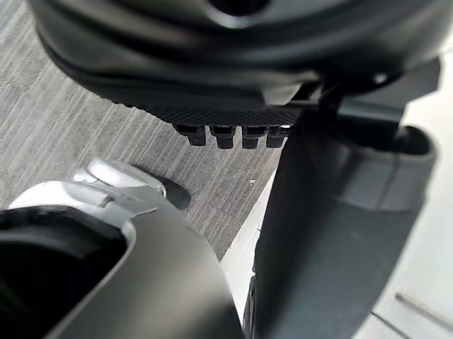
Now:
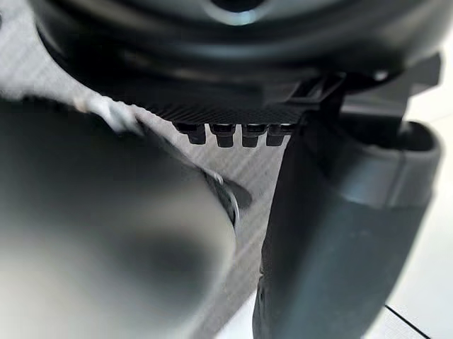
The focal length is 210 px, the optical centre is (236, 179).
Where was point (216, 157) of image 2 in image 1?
[148, 152]
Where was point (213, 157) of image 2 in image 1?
[144, 152]
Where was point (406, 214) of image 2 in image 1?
on the gripper
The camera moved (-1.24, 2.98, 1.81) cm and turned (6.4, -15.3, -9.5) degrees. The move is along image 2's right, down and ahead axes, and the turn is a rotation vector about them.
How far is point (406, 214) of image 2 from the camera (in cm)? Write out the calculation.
In image 1: it moves with the camera, so can't triangulate
Depth by eye ≈ 4.3 cm
